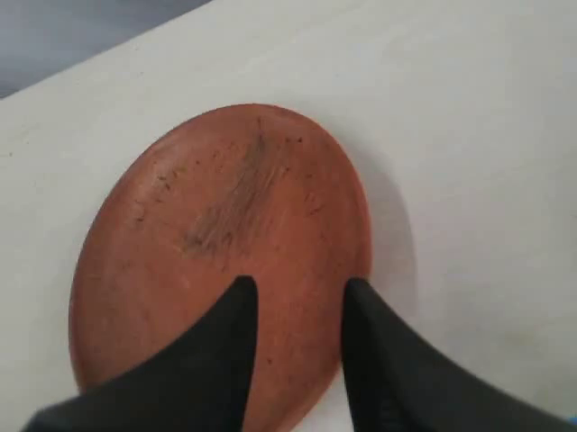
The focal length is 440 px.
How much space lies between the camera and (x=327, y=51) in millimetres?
212

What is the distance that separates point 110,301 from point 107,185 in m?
0.065

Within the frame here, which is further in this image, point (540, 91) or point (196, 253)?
point (196, 253)

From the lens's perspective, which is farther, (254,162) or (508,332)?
(254,162)

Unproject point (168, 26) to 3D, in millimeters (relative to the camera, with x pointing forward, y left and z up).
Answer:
(262, 70, 101)

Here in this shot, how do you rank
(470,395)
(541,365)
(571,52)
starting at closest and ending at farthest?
(470,395) < (541,365) < (571,52)

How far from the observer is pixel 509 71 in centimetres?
17.4

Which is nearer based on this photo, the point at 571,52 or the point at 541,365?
the point at 541,365

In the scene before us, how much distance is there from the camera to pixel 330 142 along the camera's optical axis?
0.628 ft

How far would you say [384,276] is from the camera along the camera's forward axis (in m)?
0.173

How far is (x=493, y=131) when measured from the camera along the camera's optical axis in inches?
6.70

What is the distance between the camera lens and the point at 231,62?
235mm

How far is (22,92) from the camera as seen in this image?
0.303m

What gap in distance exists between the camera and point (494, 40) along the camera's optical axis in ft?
0.588

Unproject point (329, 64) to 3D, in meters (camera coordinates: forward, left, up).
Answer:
(0.209, -0.020, 0.063)

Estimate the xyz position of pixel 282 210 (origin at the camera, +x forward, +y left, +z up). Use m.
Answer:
(0.195, 0.002, -0.005)

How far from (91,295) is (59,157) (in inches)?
3.76

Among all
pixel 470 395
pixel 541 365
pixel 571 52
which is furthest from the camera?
pixel 571 52

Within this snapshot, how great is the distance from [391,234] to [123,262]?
134 millimetres

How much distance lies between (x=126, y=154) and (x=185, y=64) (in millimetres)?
60

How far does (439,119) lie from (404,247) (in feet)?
0.177

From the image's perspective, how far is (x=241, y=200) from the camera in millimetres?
205

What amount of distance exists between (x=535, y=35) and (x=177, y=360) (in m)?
0.176
